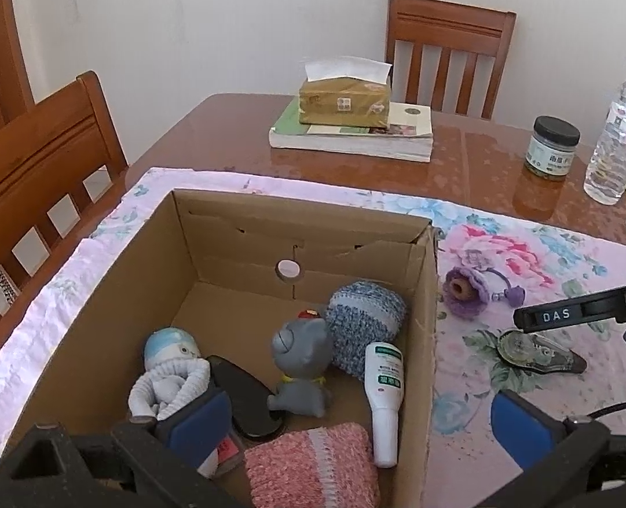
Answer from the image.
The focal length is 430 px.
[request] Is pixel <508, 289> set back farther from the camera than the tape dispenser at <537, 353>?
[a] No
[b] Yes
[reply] b
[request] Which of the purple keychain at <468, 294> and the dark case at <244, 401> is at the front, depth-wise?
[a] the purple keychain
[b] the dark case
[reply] b
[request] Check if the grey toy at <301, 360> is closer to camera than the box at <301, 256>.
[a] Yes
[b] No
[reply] a
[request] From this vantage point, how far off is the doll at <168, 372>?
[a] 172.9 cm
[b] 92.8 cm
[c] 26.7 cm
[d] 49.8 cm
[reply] c
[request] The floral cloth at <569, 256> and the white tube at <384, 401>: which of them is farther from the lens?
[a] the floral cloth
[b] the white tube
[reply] a
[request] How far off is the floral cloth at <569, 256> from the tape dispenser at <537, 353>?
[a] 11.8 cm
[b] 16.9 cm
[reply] b
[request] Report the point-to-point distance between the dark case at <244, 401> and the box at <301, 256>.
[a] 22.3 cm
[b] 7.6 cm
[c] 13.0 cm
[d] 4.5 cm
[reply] c
